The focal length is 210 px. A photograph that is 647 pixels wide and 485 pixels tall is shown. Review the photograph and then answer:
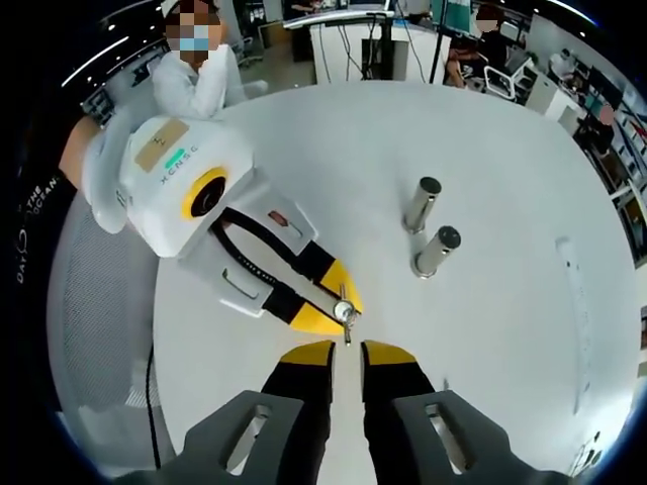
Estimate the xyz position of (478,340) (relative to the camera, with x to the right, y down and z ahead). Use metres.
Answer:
(0.138, 0.091, 0.161)

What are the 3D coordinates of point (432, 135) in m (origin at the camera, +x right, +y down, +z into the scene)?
(0.149, -0.172, 0.279)

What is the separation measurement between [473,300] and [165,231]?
0.793 feet

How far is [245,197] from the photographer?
0.125 meters

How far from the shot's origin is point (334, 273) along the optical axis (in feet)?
0.481

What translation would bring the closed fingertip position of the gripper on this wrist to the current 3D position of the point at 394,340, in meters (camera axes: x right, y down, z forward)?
(0.047, 0.021, 0.046)

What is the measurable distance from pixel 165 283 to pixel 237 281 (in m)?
0.178

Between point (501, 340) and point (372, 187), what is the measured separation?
0.739 feet

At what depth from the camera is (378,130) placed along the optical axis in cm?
28.6

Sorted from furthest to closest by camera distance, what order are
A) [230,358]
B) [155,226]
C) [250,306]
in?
[230,358], [250,306], [155,226]

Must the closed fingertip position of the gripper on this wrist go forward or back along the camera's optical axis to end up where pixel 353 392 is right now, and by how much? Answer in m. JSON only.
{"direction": "forward", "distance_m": 0.029}

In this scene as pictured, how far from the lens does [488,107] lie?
33.8cm

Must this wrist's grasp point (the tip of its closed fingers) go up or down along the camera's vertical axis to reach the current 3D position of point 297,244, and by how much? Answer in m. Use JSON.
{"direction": "up", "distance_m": 0.063}

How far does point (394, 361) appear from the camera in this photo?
0.080m

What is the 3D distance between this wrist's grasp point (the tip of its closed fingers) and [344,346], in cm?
5.3

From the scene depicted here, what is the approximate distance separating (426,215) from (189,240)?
18.9 cm

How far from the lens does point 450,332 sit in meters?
0.168

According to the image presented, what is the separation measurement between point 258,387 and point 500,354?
0.794ft

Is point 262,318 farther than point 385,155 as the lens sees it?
No

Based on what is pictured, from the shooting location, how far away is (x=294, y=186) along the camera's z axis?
24.8cm

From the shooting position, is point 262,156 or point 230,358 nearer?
point 230,358

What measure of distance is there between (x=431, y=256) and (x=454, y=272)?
55 mm

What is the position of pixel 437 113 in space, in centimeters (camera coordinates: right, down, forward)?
(18.6, -24.6, 31.0)

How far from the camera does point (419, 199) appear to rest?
172 mm

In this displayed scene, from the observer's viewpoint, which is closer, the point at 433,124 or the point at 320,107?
the point at 433,124

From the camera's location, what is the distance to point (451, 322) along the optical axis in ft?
0.565

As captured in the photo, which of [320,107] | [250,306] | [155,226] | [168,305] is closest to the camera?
[155,226]
